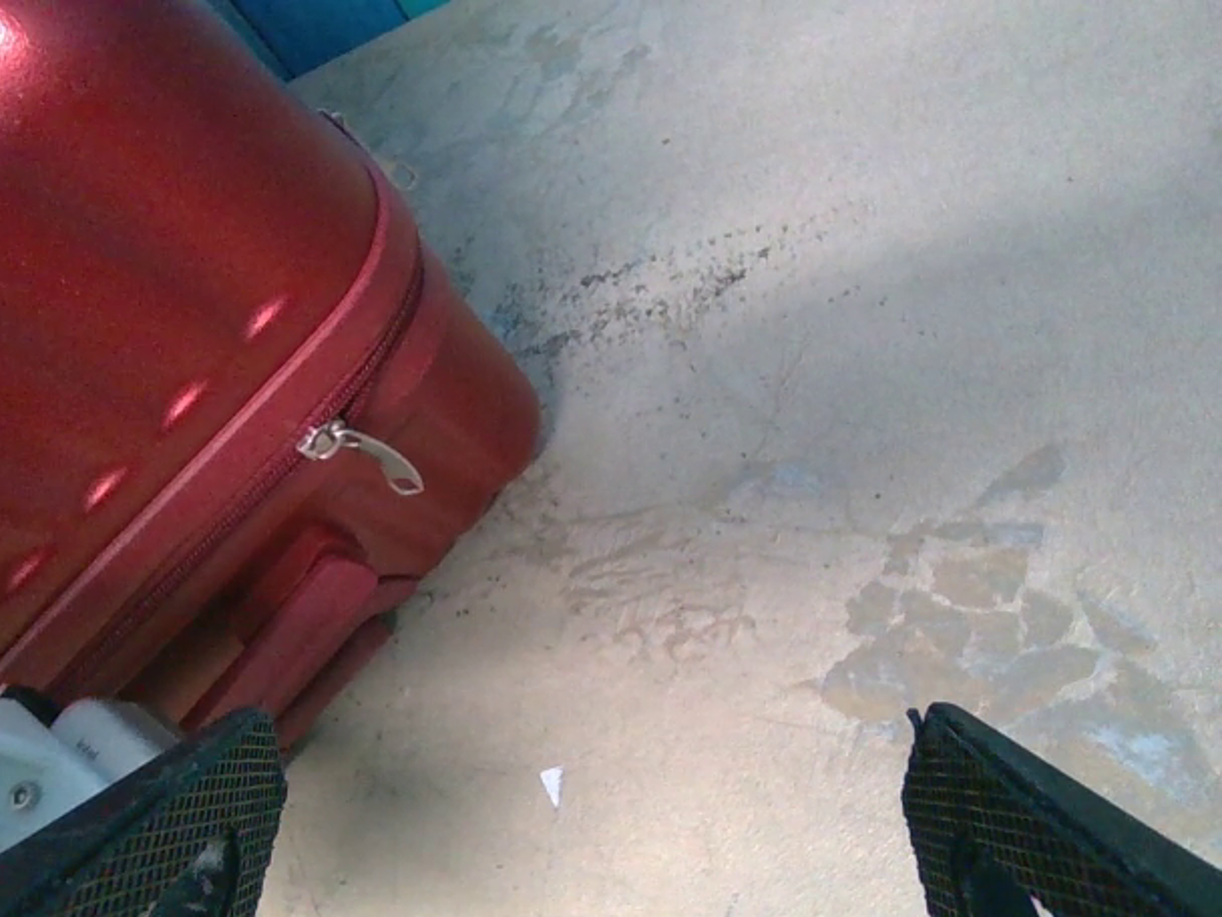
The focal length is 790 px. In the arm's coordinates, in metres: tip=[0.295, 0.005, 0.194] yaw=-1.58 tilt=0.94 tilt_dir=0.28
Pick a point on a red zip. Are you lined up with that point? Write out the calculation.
Red zip: pixel (344, 401)
Where the gripper would land if lowered straight down: (805, 789)
Gap right in the picture: about -0.102 m
Gap up in the picture: about 0.102 m
Picture right, in the arm's axes = (cos(yaw), sin(yaw)) = (cos(-1.58), sin(-1.58)) = (-0.009, -1.000)
Picture up, in the arm's axes = (-sin(yaw), cos(yaw)) = (1.000, -0.009)
Move = gap right * picture right + gap up * picture up = -0.102 * (-0.009, -1.000) + 0.102 * (1.000, -0.009) = (0.103, 0.101) m
Goal = tip + move = (0.295, 0.005) + (0.103, 0.101) = (0.398, 0.106) m
Distance to move = sqrt(0.103^2 + 0.101^2) = 0.144 m
Lined up (within 0.02 m)? 0.144 >= 0.02, so no
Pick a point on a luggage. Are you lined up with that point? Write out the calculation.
Luggage: pixel (228, 411)
Where the gripper would land if lowered straight down: (805, 789)
Gap right in the picture: about -0.119 m
Gap up in the picture: about 0.090 m
Picture right, in the arm's axes = (cos(yaw), sin(yaw)) = (cos(-1.58), sin(-1.58)) = (-0.009, -1.000)
Picture up, in the arm's axes = (-sin(yaw), cos(yaw)) = (1.000, -0.009)
Move = gap right * picture right + gap up * picture up = -0.119 * (-0.009, -1.000) + 0.090 * (1.000, -0.009) = (0.091, 0.118) m
Goal = tip + move = (0.295, 0.005) + (0.091, 0.118) = (0.386, 0.123) m
Distance to move = sqrt(0.091^2 + 0.118^2) = 0.149 m
Lined up (within 0.02 m)? 0.149 >= 0.02, so no
